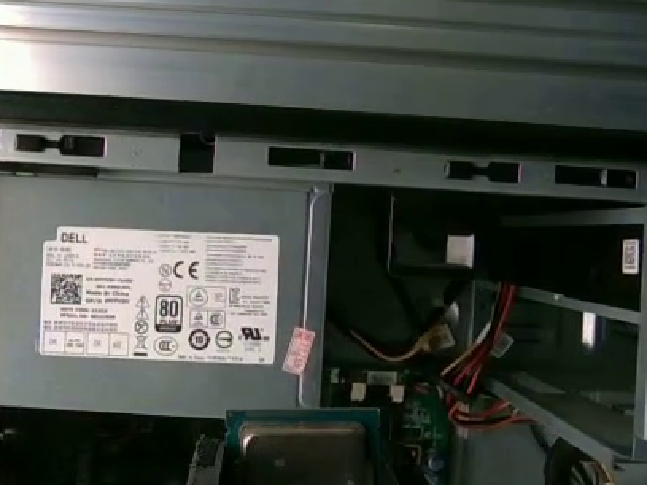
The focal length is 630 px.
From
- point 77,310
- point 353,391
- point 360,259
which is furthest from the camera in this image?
point 360,259

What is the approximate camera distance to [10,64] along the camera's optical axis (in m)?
0.344

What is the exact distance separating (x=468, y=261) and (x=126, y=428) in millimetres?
220

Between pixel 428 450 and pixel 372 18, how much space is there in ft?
0.817

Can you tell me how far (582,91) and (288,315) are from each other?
269 millimetres

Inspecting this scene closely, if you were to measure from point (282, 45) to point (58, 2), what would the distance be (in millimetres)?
133

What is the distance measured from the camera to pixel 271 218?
20.6cm

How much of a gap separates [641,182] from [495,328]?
0.125m

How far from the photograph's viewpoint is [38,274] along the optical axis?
198mm

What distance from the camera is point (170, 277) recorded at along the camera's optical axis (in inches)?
8.00

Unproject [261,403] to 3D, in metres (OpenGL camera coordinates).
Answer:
(-0.021, -0.053, -0.208)

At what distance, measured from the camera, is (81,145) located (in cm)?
19.0

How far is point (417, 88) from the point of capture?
14.71 inches

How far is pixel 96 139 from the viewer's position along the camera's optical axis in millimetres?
190

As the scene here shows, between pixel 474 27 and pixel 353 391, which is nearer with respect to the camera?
pixel 353 391

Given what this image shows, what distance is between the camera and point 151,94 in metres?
0.354

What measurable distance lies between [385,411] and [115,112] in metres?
0.234

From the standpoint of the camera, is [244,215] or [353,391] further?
[353,391]

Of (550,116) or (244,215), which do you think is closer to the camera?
(244,215)

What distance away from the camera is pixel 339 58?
36.7cm

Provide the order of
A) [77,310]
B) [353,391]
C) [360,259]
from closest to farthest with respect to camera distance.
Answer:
1. [77,310]
2. [353,391]
3. [360,259]

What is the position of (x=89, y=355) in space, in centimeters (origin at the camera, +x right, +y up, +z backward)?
(-7.7, -3.7, -20.1)

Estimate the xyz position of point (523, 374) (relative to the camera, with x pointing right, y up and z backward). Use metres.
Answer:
(0.106, -0.071, -0.350)
